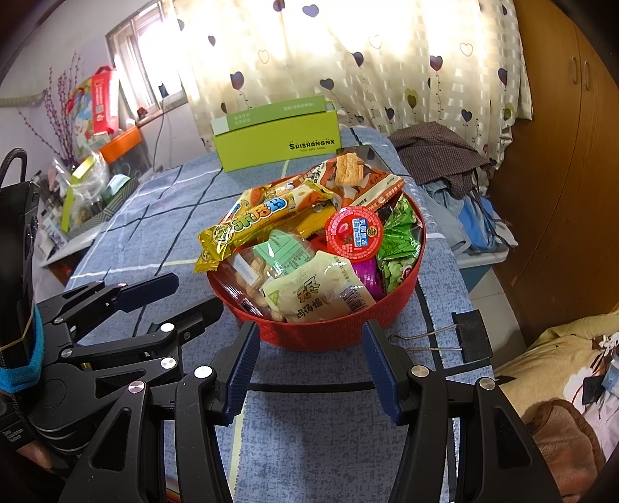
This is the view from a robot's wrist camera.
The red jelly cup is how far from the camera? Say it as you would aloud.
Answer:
Seven inches.
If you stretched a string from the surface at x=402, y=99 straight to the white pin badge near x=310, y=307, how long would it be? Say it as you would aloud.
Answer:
No white pin badge visible.
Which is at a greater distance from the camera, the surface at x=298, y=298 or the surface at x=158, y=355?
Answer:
The surface at x=298, y=298.
